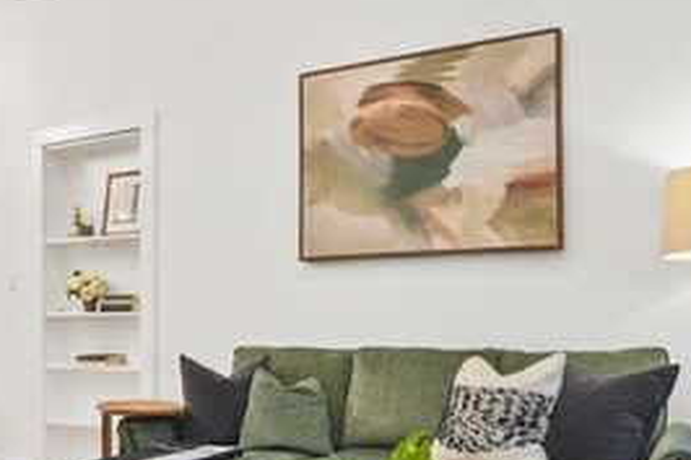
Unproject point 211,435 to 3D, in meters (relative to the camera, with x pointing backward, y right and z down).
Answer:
(-3.49, -0.58, 0.90)

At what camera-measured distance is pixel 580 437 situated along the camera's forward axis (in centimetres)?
294

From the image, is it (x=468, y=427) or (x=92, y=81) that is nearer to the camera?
(x=468, y=427)

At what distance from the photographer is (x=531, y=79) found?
3.82 meters

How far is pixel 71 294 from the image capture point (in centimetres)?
506

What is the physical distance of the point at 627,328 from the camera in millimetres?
3571

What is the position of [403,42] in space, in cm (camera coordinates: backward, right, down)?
(-413, 27, -88)

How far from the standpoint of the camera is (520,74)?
3840 millimetres

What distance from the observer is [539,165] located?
12.3 ft

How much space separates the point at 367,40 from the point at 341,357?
5.16ft

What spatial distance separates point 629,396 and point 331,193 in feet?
5.83

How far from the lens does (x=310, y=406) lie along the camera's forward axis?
3461 millimetres

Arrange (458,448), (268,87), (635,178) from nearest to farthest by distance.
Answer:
(458,448) → (635,178) → (268,87)

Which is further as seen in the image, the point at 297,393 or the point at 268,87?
the point at 268,87

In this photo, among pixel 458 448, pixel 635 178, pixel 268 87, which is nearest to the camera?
pixel 458 448

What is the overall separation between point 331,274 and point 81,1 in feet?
8.00

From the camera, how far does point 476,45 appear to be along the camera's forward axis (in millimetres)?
3942

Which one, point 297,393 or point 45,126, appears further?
point 45,126

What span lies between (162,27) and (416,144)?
1777 mm

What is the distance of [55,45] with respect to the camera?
205 inches

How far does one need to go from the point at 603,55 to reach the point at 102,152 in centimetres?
301

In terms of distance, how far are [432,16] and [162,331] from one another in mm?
2181

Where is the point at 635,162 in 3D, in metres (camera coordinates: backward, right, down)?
(-3.64, 1.20, -0.27)
